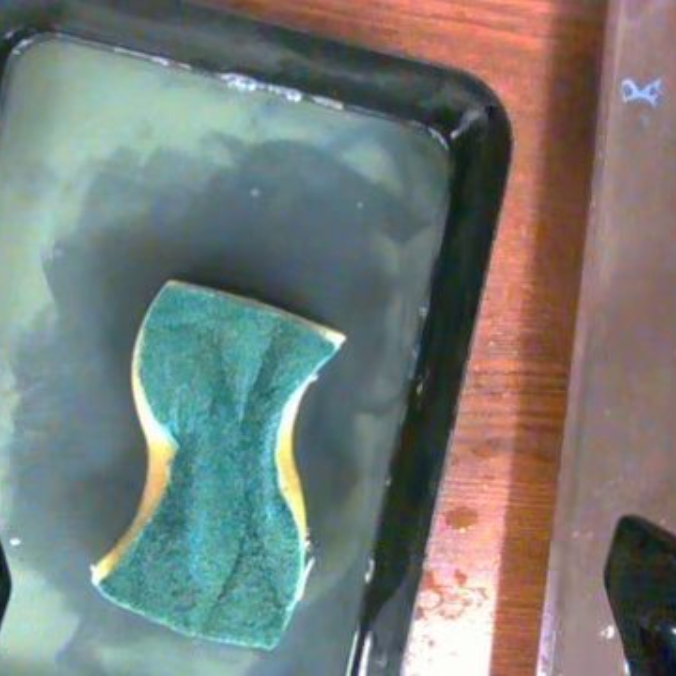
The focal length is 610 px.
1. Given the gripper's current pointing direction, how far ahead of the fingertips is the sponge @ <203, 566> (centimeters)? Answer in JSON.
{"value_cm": 8.0}
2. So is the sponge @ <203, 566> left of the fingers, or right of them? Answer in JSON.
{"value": "left"}
